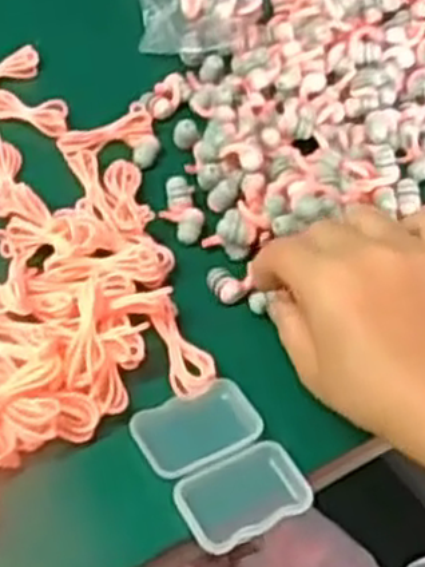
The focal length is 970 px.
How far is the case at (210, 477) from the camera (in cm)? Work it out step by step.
Opposite edges: (176, 397), (262, 535)
Physical span ~ 7.3 cm
Span in the image = sqrt((262 - 176)**2 + (535 - 397)**2) = 163 px
Distance from the camera = focal length * physical span / span in the image = 970 * 7.3 / 163 = 43.4 cm
